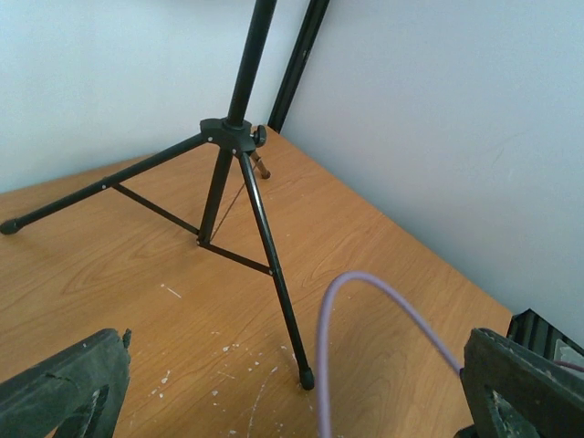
Question: Say the depth of the black tripod music stand seen at 233,137. Report lengths in m. Leave out the unit.
Answer: 0.392

Question: Say the depth of point 411,203. Report lengths in m. Leave out the unit.
Answer: 0.804

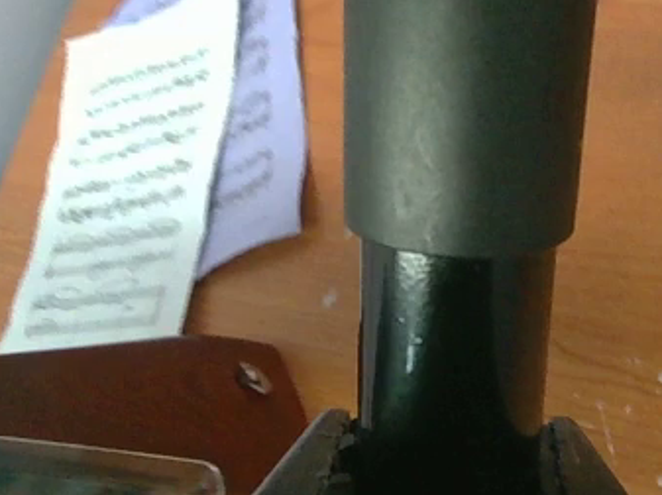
Question: Say the depth of point 437,311. Report lengths in m. Leave out the unit.
Answer: 0.074

Question: Say the depth of the metronome seen at 85,391. Report lengths in m. Leave out the unit.
Answer: 0.348

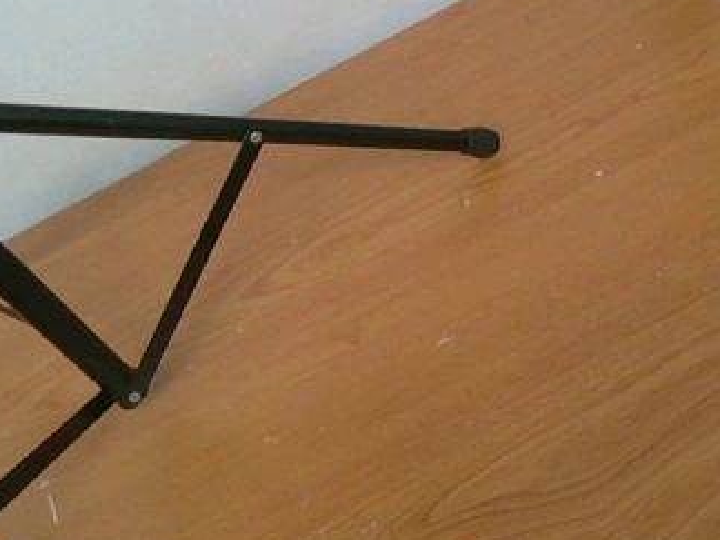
Question: Say the depth of point 345,138. Report lengths in m. Leave out the unit.
Answer: 0.473

Question: Say the depth of the tripod legs seen at 27,294. Report lengths in m. Leave out the unit.
Answer: 0.417

